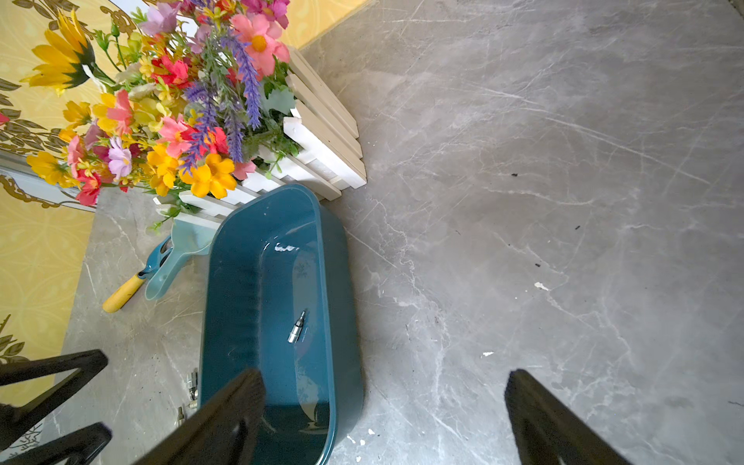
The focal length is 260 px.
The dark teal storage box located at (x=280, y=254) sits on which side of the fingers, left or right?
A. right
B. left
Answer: B
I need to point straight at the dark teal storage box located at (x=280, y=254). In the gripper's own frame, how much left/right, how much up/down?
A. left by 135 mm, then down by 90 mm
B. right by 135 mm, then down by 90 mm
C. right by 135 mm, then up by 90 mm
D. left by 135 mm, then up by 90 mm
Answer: A
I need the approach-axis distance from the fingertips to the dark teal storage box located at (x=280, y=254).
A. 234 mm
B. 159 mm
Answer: A
